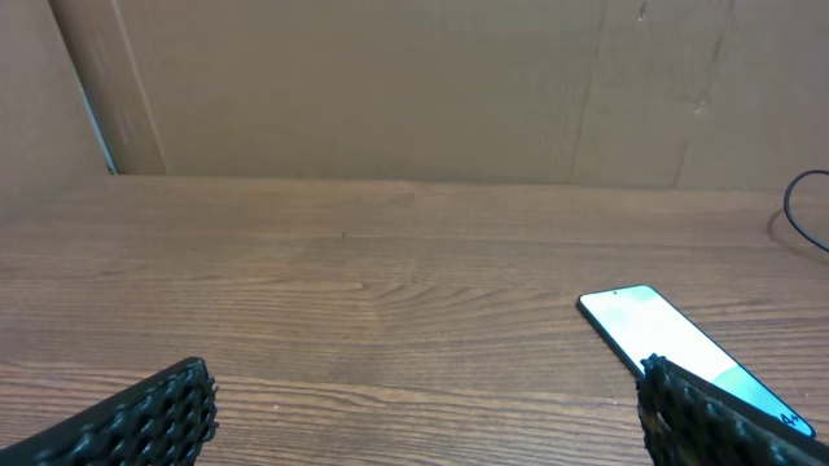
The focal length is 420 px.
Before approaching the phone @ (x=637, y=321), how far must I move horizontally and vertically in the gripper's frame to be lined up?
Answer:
18.2 cm right, 14.3 cm down
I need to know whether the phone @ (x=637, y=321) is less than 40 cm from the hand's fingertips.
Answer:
yes
